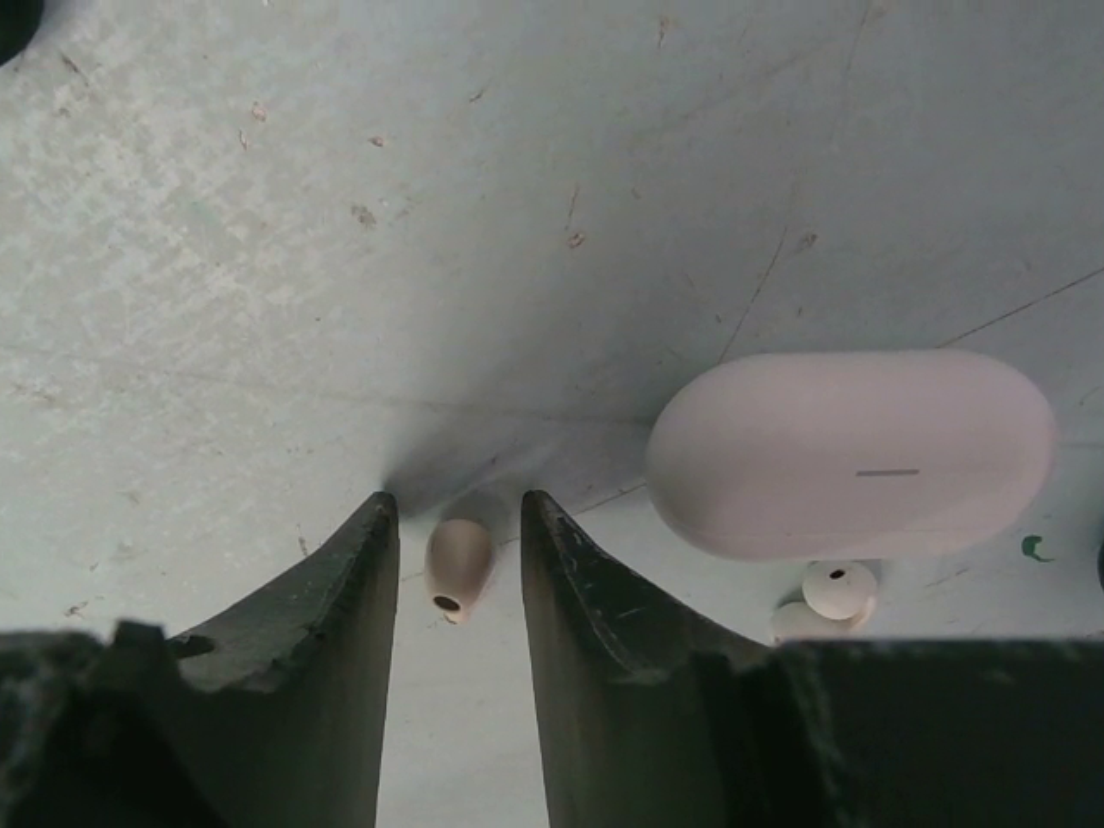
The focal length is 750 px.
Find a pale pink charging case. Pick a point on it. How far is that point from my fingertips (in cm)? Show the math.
Where the fingertips would meet: at (456, 504), depth ~ 14.9 cm
Pale pink charging case: at (832, 456), depth ~ 11.5 cm
Forward = object depth - fingertip depth = 11.5 - 14.9 = -3.4 cm
Right of the fingertips ~ 5.9 cm
Down from the fingertips ~ -1.1 cm
Total distance = sqrt(forward**2 + right**2 + down**2) = sqrt((-3.4)**2 + 5.9**2 + (-1.1)**2) = 6.9 cm
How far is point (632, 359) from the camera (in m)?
0.130
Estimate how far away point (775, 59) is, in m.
0.101
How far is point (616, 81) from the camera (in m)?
0.102
